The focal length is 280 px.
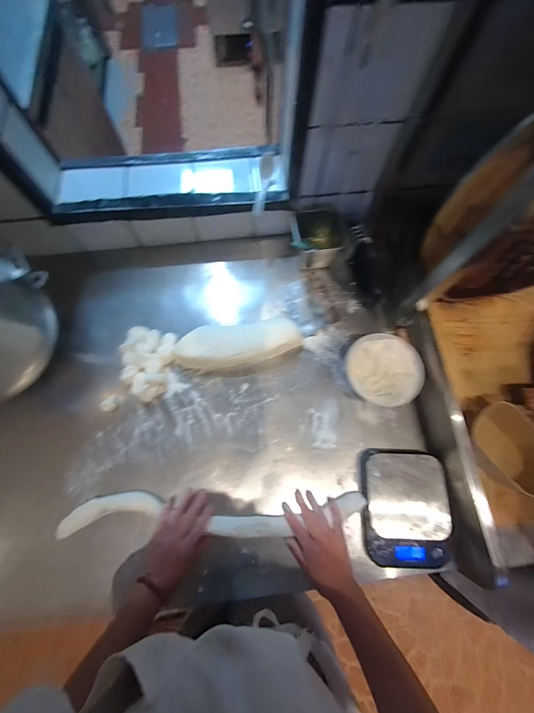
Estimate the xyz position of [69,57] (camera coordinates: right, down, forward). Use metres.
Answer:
(-0.697, -1.054, 0.976)

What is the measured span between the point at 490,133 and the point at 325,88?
0.297 m

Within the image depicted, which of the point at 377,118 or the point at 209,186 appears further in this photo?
the point at 209,186

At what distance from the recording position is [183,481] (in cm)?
54.8

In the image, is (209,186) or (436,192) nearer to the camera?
(436,192)

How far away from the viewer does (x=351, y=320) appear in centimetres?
65.4

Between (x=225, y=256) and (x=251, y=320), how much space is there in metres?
0.222

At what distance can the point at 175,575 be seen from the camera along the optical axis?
18.63 inches

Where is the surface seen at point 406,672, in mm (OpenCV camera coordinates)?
(186, 420, 368)

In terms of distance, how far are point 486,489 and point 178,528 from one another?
0.610m

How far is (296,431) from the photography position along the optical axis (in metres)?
0.581

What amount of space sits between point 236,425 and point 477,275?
24.58 inches

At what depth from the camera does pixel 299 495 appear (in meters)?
0.543

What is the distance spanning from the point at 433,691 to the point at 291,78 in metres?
1.828

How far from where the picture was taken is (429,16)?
1.178 ft

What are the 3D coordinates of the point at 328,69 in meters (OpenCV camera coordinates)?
(0.091, -0.428, 0.412)

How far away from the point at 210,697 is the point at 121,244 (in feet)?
2.573

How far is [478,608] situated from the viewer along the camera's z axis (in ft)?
2.189

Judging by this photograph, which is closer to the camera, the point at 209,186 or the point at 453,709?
the point at 209,186

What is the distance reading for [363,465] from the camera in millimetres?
546

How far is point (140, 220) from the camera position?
25.49 inches

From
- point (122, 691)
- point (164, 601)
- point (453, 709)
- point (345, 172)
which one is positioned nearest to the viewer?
point (122, 691)

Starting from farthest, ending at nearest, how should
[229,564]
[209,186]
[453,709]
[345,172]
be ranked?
1. [453,709]
2. [209,186]
3. [345,172]
4. [229,564]
